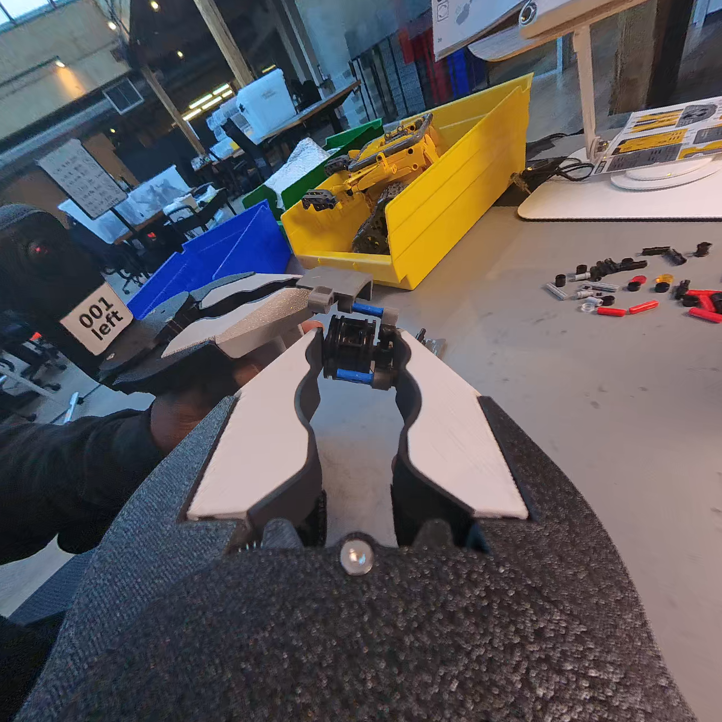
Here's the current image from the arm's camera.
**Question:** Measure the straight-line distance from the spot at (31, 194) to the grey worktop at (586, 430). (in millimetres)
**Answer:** 7086 mm

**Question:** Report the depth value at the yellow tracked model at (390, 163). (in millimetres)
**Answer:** 344 mm

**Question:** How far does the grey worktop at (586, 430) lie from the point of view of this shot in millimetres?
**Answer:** 180 mm

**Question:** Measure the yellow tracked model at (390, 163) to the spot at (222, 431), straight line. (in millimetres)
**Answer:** 365 mm

